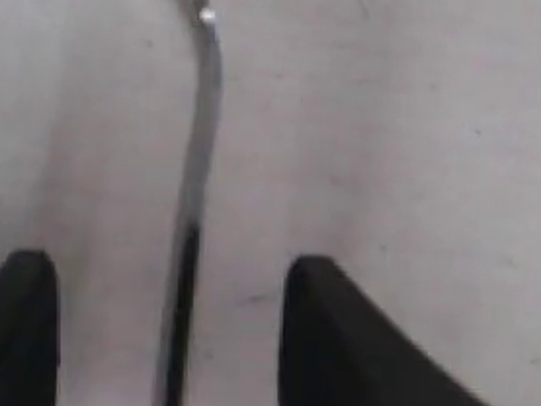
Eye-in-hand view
> How far off is pixel (0, 65) from whoever took this picture, in centimeters?
12.9 cm or so.
> Need to know if pixel (307, 330) is further from the camera than pixel (20, 129). Return a boolean.
false
> Depth estimate for pixel (190, 8), please. Use centimeters.
I'd estimate 13.3 cm.
> So how far away from us is pixel (348, 303) in this picture, in centimeters?
It's roughly 10.7 cm from the lens.
> Check whether the distance from the camera to pixel (92, 34) exceeds 5.6 cm. Return a boolean.
true
> What's the distance to pixel (450, 367) from the camera position, in centimeters?
Maybe 14.8 cm.
